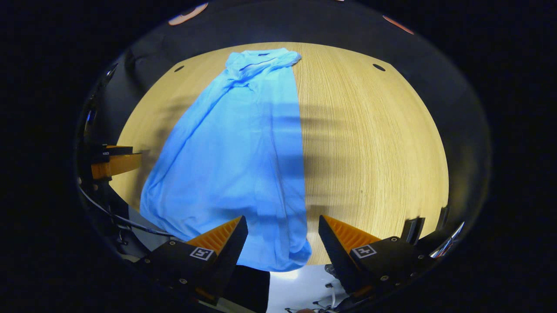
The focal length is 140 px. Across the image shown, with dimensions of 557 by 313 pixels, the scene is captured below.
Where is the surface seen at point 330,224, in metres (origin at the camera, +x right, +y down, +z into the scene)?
(0.050, 0.071, 0.115)

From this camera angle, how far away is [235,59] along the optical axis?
31.0 centimetres

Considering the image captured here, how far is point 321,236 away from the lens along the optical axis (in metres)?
0.126

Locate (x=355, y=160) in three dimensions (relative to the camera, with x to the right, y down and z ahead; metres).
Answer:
(0.116, 0.000, 0.192)

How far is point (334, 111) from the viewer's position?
22.6cm

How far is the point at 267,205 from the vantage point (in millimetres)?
173

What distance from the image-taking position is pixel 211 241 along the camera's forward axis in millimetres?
87

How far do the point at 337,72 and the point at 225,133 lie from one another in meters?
0.337

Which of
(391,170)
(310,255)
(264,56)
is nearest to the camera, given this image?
(310,255)

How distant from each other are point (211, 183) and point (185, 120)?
0.529 feet

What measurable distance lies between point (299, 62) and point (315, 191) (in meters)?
0.382

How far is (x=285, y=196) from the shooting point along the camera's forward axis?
0.589ft

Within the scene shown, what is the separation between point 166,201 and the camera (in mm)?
180

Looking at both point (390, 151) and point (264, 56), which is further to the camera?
point (264, 56)

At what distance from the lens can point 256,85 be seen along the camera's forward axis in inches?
10.09

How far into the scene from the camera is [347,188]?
0.179 m

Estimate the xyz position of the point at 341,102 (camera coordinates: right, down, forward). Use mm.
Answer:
(124, -129, 235)

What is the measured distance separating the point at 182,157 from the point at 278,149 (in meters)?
0.172

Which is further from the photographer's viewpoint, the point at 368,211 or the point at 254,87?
the point at 254,87

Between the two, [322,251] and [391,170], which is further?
[391,170]

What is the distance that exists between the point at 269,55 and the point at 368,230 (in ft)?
1.794

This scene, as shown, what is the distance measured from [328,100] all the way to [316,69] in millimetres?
150

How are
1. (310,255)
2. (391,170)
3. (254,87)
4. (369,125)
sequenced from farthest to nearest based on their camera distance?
(254,87)
(369,125)
(391,170)
(310,255)
